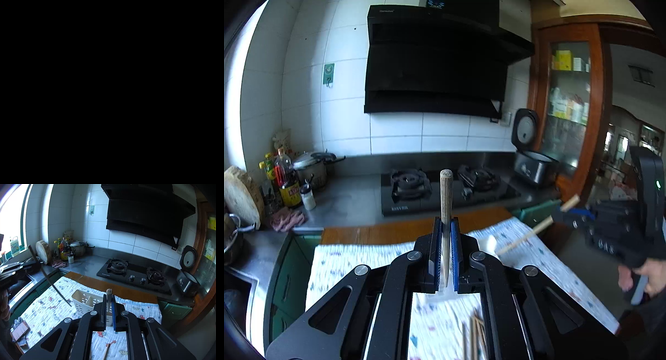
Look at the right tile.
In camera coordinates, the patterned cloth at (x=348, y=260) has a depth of 40.8cm.
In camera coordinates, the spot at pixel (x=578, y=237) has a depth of 114.6cm.
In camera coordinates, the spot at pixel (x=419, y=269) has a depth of 7.1cm.
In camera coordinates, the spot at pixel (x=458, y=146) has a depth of 117.4cm.
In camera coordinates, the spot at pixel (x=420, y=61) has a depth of 76.6cm.
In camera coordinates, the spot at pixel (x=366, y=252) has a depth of 45.3cm.
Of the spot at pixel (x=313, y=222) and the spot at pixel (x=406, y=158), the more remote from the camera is the spot at pixel (x=406, y=158).
